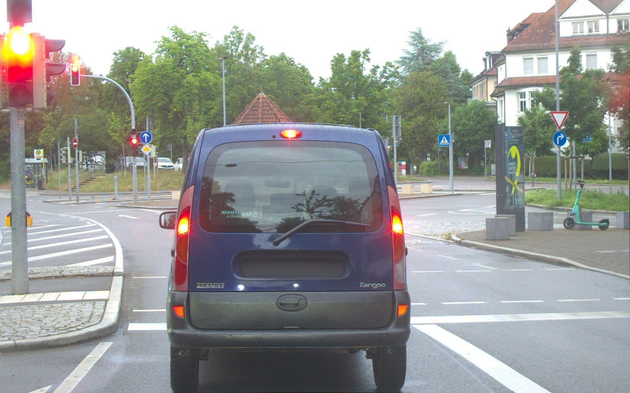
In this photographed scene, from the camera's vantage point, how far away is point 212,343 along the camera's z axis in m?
7.09

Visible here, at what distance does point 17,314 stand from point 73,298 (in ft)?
6.57

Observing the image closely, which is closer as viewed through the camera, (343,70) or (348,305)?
(348,305)

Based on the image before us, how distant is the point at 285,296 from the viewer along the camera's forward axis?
7076mm

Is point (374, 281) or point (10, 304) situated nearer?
point (374, 281)

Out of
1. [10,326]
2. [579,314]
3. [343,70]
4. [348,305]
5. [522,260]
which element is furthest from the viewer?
[343,70]

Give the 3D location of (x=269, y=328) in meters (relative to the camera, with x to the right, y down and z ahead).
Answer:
(-0.27, 0.85, 7.06)

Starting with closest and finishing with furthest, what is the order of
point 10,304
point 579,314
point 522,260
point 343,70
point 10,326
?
point 10,326
point 579,314
point 10,304
point 522,260
point 343,70

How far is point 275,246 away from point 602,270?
35.9ft

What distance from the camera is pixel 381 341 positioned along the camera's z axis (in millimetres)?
7137

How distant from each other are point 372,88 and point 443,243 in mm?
56633

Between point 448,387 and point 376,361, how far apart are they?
0.54 metres

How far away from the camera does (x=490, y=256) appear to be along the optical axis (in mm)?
19942

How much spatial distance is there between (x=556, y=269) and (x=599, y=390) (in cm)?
983

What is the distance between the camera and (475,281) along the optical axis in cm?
1545

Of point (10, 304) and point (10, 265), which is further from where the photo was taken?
point (10, 265)

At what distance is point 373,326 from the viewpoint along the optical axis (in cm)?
709

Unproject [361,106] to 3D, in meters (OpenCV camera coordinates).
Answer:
(3.31, -5.84, 76.81)

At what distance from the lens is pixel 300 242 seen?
23.3ft

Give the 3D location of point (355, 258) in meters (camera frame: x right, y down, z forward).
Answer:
(0.27, 0.42, 7.14)

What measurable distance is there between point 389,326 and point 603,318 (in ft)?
17.4

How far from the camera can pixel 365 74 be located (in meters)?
79.6

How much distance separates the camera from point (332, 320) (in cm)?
707
